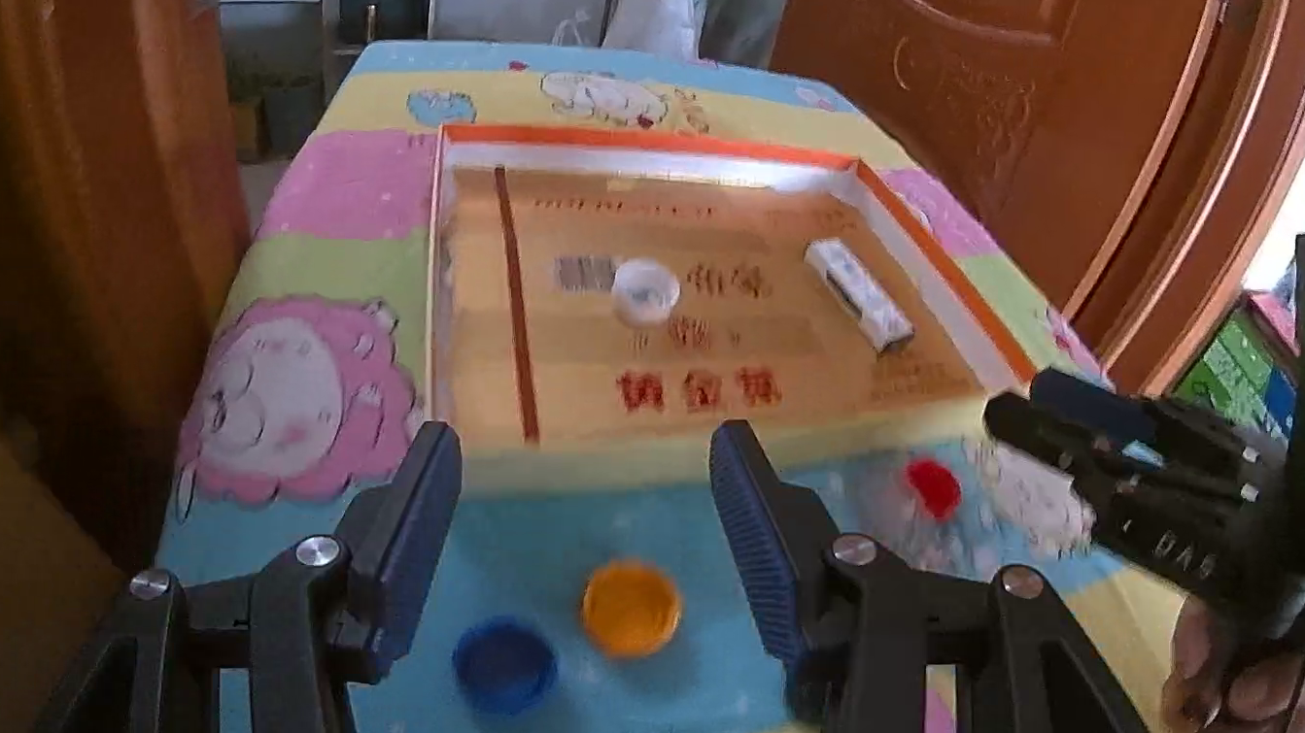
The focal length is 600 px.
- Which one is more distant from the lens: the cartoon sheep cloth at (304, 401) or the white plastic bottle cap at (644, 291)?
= white plastic bottle cap
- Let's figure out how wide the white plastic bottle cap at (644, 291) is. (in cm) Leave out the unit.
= 3.2
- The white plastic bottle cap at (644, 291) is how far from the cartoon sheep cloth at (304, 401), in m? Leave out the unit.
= 0.155
